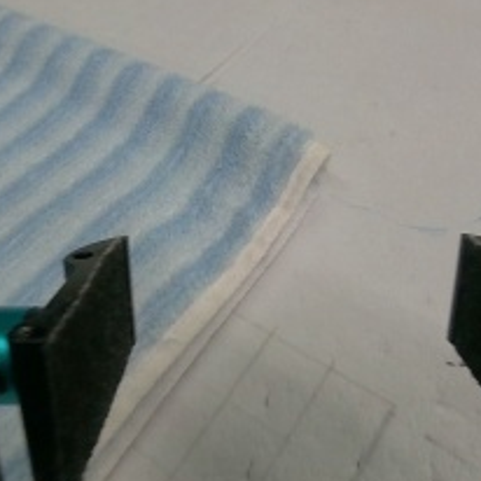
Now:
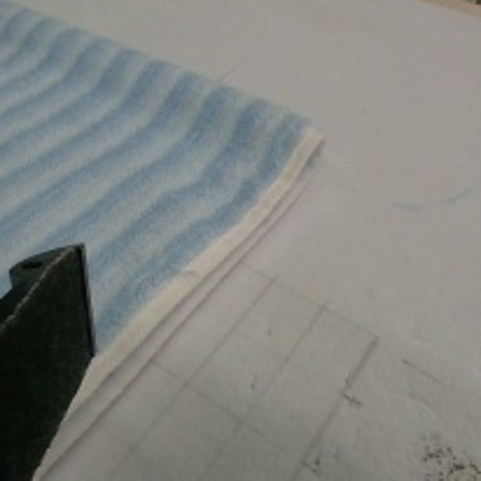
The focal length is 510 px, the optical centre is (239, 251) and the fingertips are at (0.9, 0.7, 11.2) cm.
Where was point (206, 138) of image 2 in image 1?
[192, 157]
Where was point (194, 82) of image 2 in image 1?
[177, 88]
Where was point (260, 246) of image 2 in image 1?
[255, 294]
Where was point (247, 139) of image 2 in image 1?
[239, 158]
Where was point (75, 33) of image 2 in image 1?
[44, 31]
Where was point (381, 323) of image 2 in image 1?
[399, 386]
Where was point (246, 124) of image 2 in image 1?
[237, 140]
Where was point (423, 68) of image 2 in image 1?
[446, 47]
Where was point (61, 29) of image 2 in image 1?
[28, 25]
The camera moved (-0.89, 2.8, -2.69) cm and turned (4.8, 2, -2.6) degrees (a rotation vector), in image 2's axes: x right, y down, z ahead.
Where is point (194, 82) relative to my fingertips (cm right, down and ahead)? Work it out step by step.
Same point in image 1: (177, 88)
Lens distortion: small
Without the rotation = (177, 88) rotated by (-4.8, -2, 2.6) degrees = (167, 130)
Disparity in y = 130 - 82 = 48 px
Pixels from centre = 130 - 251 = -121 px
Depth = (focal length * move down - pixels from centre * move ahead) / disparity = (510 * 2.8 - (-121) * (-2.69)) / 48 = (1428 - 325.49) / 48 = 1102.51 / 48 = 23.0 cm
Right of the camera = (x - centre x) * depth / focal length = (194 - 239) * 23.0 / 510 = -2.0 cm
Down from the camera = (y - centre y) * depth / focal length = (82 - 251) * 23.0 / 510 = -7.6 cm
Offset = (right, down, depth) - fingertips = (-2.0, -7.6, 23.0) - (0.9, 0.7, 11.2) = (-2.9, -8.3, 11.8) cm
Between the fingers? no
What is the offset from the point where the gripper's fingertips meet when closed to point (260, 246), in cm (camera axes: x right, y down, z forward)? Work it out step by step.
Same point in image 1: (255, 294)
Lens distortion: small
Without the rotation = (255, 294) rotated by (-4.8, -2, 2.6) degrees = (234, 338)
Disparity in y = 338 - 246 = 92 px
Pixels from centre = 338 - 251 = 87 px
Depth = (focal length * move down - pixels from centre * move ahead) / disparity = (510 * 2.8 - 87 * (-2.69)) / 92 = (1428 - (-234.03)) / 92 = 1662.03 / 92 = 18.1 cm
Right of the camera = (x - centre x) * depth / focal length = (260 - 239) * 18.1 / 510 = 0.7 cm
Down from the camera = (y - centre y) * depth / focal length = (246 - 251) * 18.1 / 510 = -0.2 cm
Offset = (right, down, depth) - fingertips = (0.7, -0.2, 18.1) - (0.9, 0.7, 11.2) = (-0.2, -0.9, 6.9) cm
Between the fingers? no
